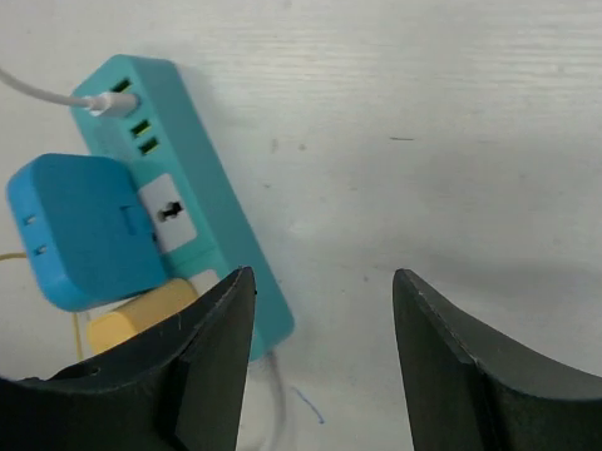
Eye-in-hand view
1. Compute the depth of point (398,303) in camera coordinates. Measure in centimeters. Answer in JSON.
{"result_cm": 13.7}
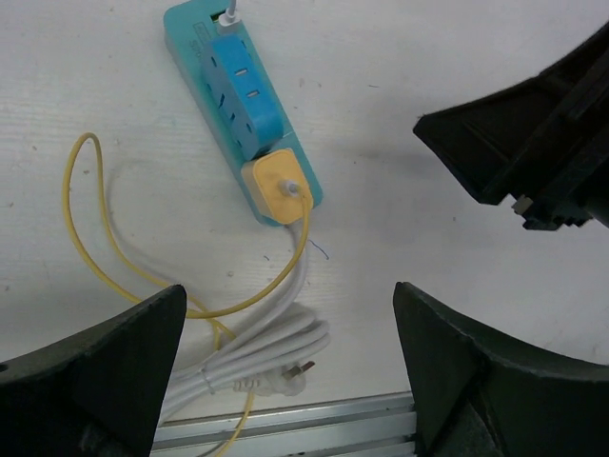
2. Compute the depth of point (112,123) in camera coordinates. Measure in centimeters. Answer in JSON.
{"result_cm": 25.5}
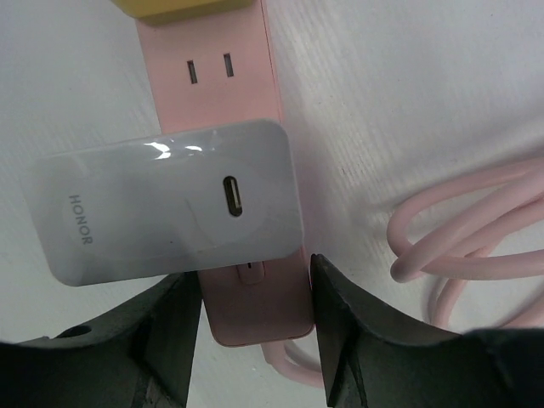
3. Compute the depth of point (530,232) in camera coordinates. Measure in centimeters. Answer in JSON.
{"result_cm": 14.8}
